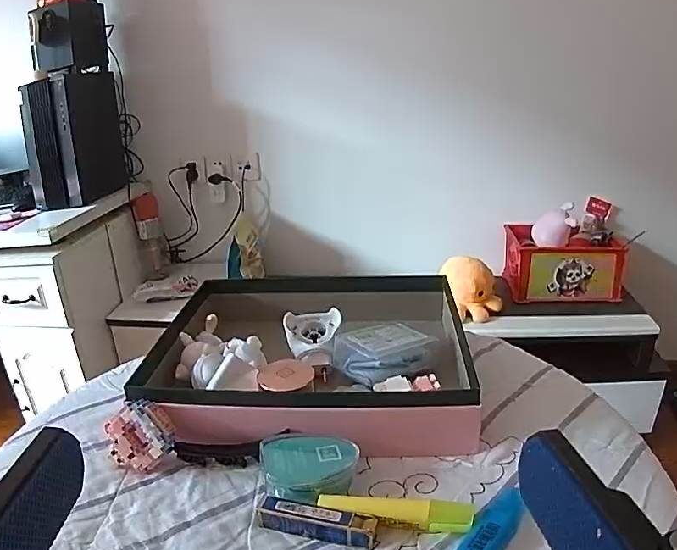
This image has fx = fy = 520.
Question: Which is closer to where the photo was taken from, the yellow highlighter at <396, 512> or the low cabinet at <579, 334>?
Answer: Looking at the yellow highlighter at <396, 512> and the low cabinet at <579, 334>, what sits nearer the lens is the yellow highlighter.

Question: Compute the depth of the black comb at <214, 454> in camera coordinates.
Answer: In camera coordinates, the black comb at <214, 454> has a depth of 0.38 meters.

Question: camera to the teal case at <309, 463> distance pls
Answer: The picture puts the teal case at <309, 463> at a depth of 0.35 meters.

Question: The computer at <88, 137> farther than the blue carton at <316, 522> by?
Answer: The additional distance from the camera to the computer at <88, 137>, beyond the blue carton at <316, 522>, is 0.98 meters.

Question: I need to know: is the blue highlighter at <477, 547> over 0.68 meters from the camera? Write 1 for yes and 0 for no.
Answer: 0

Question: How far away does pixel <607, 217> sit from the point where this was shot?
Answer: The estimated depth of pixel <607, 217> from the camera is 1.45 meters.

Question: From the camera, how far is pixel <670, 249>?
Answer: The distance from the camera to pixel <670, 249> is 1.46 meters.

